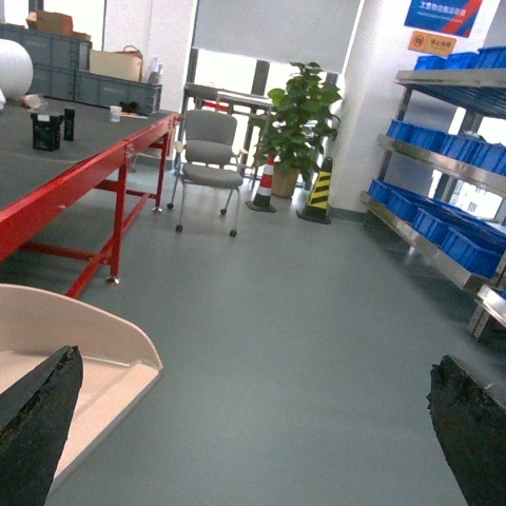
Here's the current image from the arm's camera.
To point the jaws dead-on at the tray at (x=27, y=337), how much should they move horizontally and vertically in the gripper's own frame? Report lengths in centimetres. You'd move 15.9 cm to the left and 14.9 cm down.
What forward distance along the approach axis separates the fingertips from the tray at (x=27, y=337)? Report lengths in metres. Roughly 0.180 m ahead of the tips.
